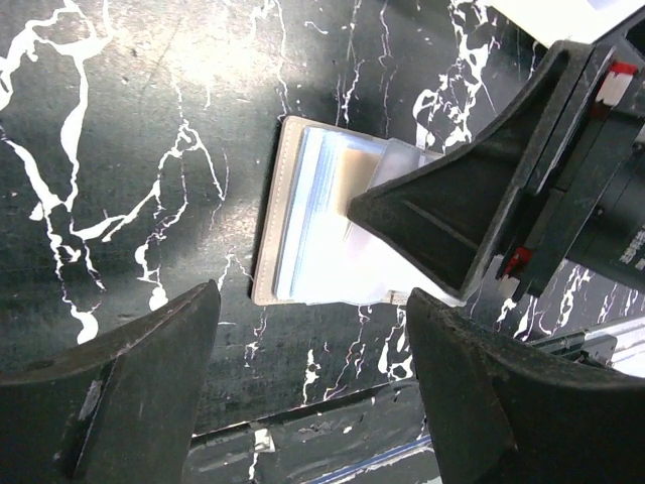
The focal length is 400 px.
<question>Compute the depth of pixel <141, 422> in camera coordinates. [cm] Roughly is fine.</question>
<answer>Around 9 cm.</answer>
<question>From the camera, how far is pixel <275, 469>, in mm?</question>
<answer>Around 278 mm.</answer>
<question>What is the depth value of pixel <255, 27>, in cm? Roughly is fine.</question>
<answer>Around 18 cm.</answer>
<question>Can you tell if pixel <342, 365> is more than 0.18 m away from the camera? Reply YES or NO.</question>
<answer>YES.</answer>
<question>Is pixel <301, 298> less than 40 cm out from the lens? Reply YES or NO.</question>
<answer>YES.</answer>
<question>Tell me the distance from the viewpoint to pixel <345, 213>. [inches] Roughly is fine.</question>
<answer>Around 9 in.</answer>
